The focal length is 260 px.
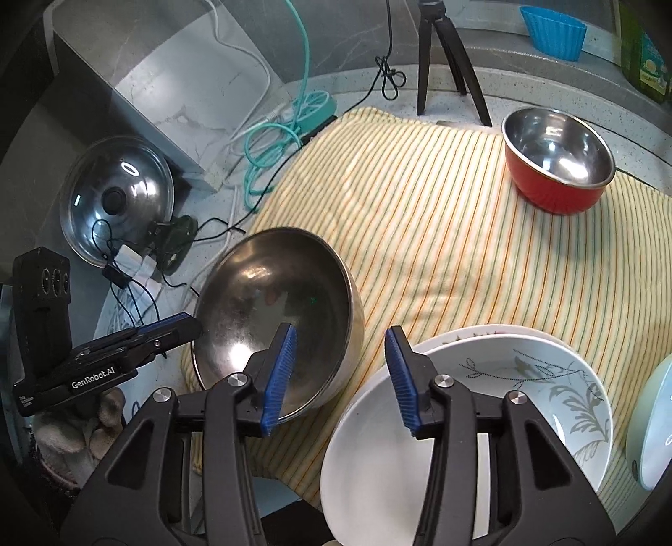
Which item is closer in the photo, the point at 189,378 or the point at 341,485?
the point at 341,485

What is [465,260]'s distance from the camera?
0.187m

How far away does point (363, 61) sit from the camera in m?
0.365

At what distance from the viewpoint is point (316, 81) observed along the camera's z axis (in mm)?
449

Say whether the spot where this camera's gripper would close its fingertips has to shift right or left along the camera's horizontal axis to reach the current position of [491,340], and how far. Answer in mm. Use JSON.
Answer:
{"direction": "right", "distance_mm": 79}

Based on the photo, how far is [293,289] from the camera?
203 millimetres

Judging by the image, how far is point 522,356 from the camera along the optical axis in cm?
11.1

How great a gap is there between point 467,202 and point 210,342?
25.1 cm

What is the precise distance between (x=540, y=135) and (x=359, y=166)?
8.08 inches

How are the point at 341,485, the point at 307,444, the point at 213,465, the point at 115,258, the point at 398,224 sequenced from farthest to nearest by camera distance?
the point at 115,258
the point at 398,224
the point at 307,444
the point at 341,485
the point at 213,465

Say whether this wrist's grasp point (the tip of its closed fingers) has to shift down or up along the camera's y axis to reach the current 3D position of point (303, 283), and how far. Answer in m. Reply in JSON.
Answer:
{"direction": "up", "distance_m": 0.024}

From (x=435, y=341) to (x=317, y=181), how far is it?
22.6 cm

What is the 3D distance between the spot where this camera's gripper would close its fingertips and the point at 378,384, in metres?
0.034

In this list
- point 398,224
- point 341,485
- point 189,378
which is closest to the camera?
point 341,485

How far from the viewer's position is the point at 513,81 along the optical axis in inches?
9.48

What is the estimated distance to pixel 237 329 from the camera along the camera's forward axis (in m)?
0.200

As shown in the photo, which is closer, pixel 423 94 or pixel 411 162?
pixel 411 162

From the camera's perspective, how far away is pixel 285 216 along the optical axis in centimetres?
29.8

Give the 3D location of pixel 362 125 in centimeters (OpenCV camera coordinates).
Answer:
(3.4, -19.5, 32.1)

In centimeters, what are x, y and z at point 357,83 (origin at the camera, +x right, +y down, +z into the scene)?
(3.9, -35.3, 41.1)

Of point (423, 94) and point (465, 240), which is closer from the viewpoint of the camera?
point (465, 240)

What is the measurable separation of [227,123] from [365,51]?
308mm

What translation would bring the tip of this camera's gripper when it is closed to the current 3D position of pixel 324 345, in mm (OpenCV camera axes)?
(-10, 20, 50)

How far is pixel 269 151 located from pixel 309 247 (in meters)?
0.347

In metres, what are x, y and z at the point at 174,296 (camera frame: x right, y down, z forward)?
(-0.293, 0.054, 0.396)

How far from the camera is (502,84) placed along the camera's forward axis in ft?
0.845

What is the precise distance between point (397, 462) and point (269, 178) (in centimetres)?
42.2
